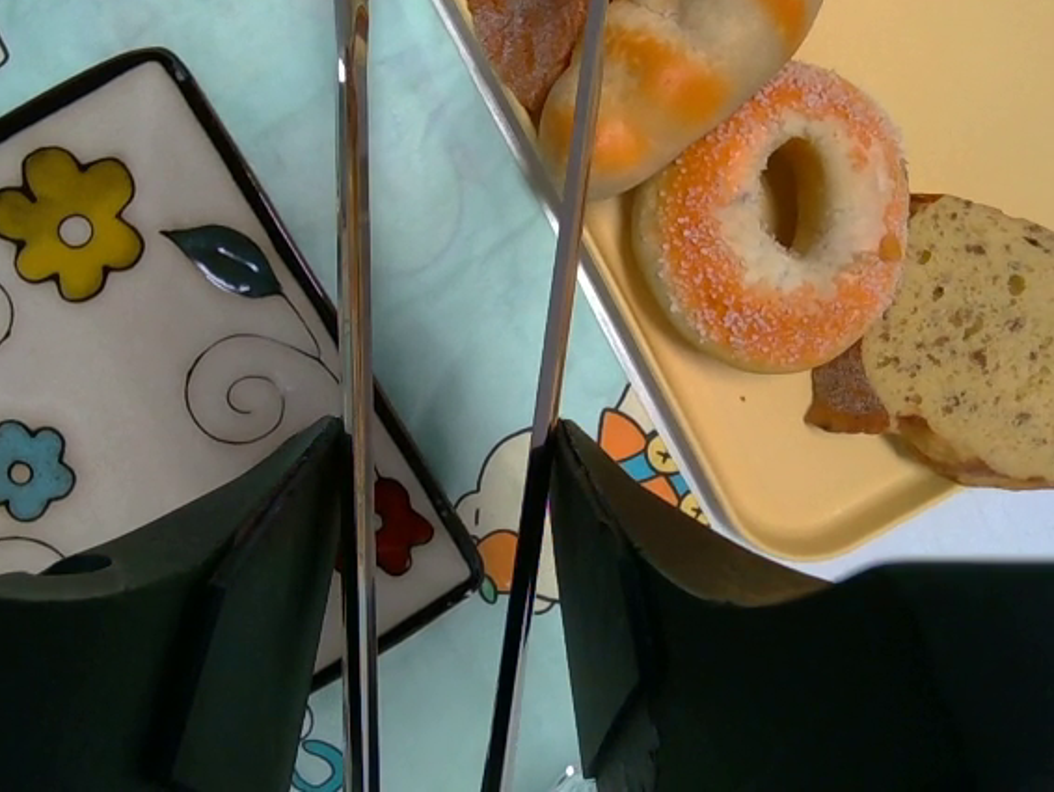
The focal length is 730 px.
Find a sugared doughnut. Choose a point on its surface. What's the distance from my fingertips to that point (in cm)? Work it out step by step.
Where the fingertips would meet: pixel (446, 437), depth ≈ 14.9 cm
Sugared doughnut: pixel (771, 302), depth ≈ 21.9 cm
Forward = object depth - fingertip depth = 21.9 - 14.9 = 7.0 cm
Right of the fingertips ≈ 9.5 cm
Down from the fingertips ≈ -3.2 cm
Distance = √(forward² + right² + down²) = √(7.0² + 9.5² + (-3.2)²) = 12.2 cm
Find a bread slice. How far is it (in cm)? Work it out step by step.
Location: (963, 371)
Opposite edges: (928, 464), (1025, 220)
Apparent span = √((1025 - 928)² + (464 - 220)²) = 263 px
Physical span ≈ 8.6 cm
Depth = focal length · physical span / apparent span = 730 · 8.6 / 263 = 23.9 cm
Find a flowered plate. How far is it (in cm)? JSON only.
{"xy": [107, 317], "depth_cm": 24.3}
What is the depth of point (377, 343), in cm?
25.6
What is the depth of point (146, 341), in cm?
24.5
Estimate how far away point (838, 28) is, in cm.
25.0
